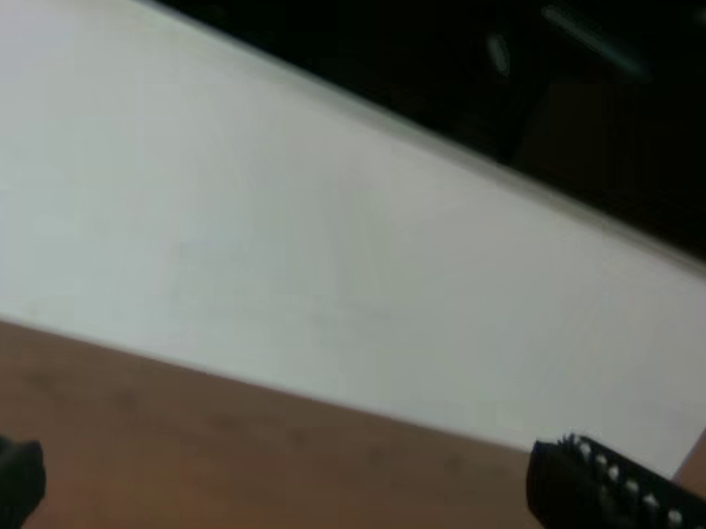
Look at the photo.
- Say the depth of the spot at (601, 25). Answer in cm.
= 90.9
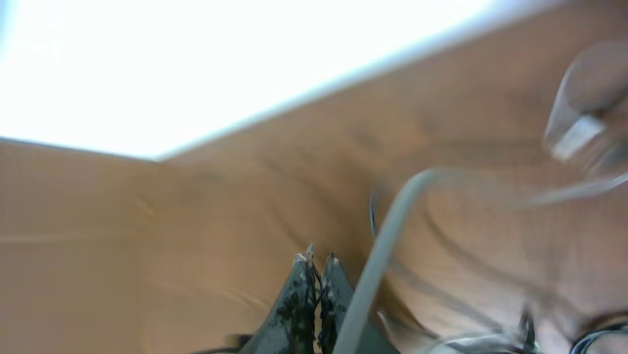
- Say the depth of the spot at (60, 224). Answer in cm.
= 74.8
